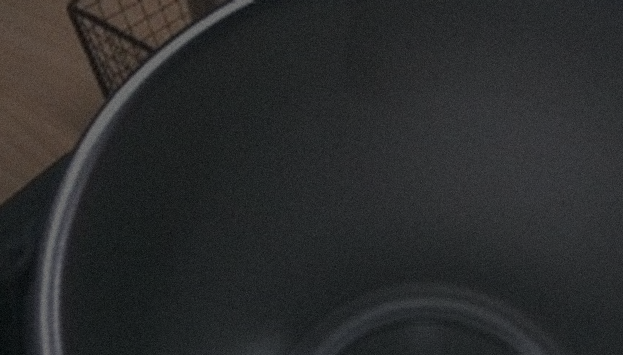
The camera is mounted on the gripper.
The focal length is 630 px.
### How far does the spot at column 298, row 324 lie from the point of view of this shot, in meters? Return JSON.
{"value_m": 0.112}

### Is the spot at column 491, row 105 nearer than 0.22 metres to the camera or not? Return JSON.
{"value": true}

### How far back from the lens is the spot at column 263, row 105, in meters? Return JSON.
{"value_m": 0.091}

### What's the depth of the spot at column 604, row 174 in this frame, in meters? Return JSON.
{"value_m": 0.093}

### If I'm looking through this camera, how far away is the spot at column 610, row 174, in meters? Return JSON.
{"value_m": 0.092}

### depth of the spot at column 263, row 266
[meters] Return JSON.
{"value_m": 0.102}

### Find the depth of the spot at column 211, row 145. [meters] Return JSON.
{"value_m": 0.088}

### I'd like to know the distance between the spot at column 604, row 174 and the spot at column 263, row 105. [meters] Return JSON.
{"value_m": 0.053}

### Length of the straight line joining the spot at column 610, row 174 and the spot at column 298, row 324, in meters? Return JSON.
{"value_m": 0.057}

